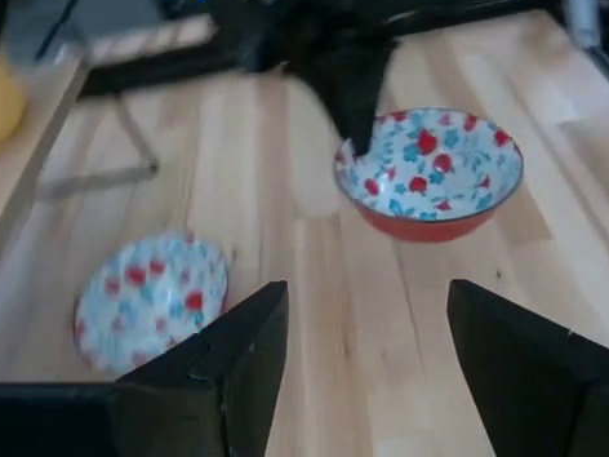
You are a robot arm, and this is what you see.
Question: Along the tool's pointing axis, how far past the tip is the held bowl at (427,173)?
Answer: 21.3 centimeters

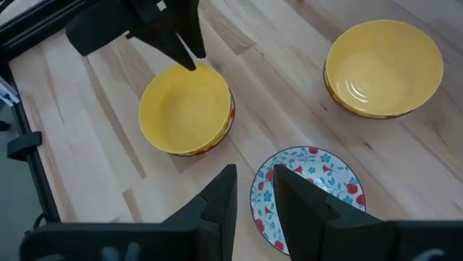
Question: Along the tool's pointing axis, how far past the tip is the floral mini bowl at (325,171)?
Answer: 15.2 centimeters

